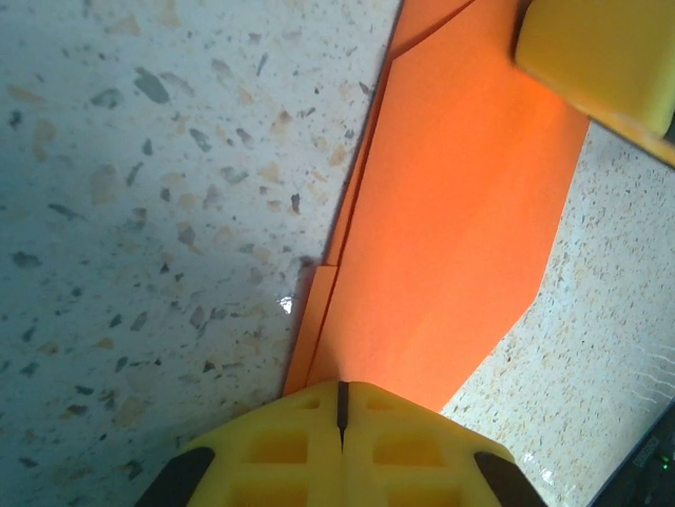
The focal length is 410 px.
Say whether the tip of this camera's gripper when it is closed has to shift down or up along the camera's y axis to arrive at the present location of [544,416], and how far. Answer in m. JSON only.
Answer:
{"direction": "down", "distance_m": 0.040}

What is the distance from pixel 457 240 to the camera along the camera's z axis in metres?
0.108

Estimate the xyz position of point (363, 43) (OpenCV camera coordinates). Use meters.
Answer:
(0.005, -0.038, 0.075)

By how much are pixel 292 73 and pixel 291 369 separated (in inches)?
2.19

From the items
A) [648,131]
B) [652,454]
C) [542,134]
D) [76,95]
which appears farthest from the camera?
[652,454]

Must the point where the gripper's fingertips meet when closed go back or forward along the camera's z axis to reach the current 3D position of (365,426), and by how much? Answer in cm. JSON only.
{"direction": "back", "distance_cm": 2.3}

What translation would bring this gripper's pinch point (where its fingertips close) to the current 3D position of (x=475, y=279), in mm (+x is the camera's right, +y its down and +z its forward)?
(38, -27, 25)

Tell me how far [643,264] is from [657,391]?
0.586 ft

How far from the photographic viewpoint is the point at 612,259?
7.32 inches

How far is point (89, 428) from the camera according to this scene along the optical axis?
0.204ft

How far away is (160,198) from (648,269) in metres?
0.262

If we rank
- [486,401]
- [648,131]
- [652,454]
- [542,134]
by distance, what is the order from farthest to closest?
[652,454]
[486,401]
[542,134]
[648,131]

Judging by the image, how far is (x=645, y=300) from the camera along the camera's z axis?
0.789 feet

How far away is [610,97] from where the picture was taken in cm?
8.3

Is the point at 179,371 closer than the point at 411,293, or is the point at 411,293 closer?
the point at 179,371

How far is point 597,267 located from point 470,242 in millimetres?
101

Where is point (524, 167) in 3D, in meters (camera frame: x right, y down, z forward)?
(0.055, -0.025, 0.119)

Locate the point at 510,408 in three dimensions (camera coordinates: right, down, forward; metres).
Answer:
(0.067, 0.060, 0.158)

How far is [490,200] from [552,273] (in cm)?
5.7

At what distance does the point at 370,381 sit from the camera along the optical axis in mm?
101

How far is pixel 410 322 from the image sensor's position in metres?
0.105

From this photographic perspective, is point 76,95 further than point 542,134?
No

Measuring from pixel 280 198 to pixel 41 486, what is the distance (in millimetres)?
57

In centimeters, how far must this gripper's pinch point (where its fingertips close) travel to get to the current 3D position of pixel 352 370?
0.8

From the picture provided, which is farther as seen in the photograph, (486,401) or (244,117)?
(486,401)

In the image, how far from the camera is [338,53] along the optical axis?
0.237 feet

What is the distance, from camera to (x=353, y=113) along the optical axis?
0.255 feet
